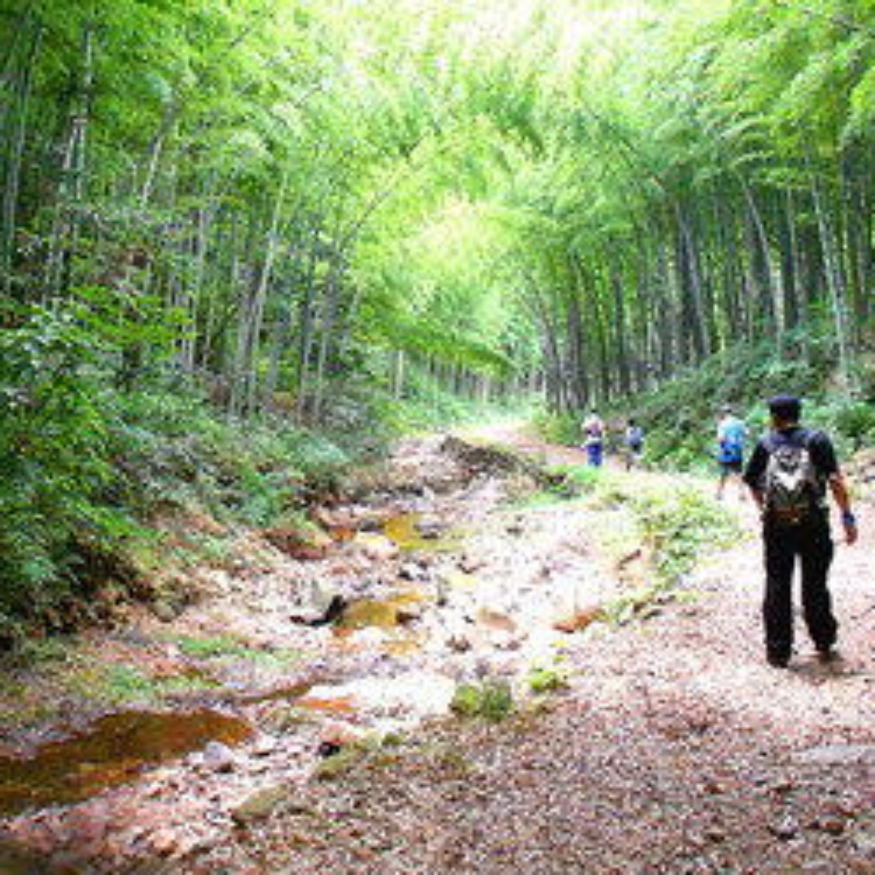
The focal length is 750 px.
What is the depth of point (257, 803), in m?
2.46
